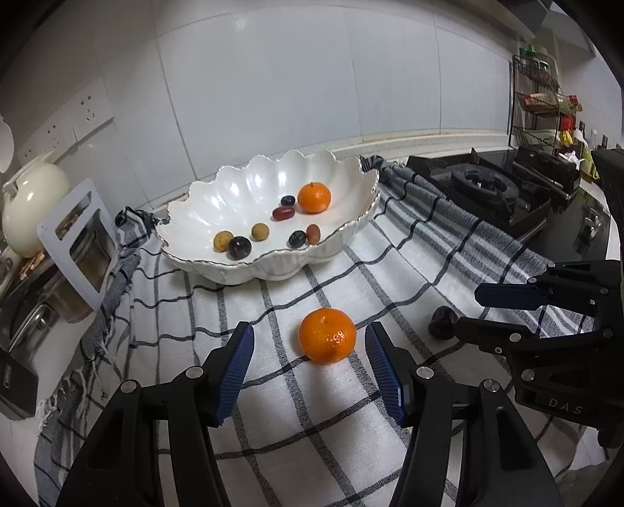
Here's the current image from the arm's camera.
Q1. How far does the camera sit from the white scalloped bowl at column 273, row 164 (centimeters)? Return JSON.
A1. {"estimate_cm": 38.7}

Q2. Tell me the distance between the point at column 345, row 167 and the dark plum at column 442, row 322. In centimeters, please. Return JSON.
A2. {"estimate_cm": 25.6}

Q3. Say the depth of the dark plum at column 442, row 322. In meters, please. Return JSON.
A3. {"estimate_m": 0.168}

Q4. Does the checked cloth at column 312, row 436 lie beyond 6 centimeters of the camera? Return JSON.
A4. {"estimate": true}

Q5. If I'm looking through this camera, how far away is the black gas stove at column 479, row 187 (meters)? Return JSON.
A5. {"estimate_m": 0.263}

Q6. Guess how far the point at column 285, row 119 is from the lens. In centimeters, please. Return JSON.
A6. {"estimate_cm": 37.5}

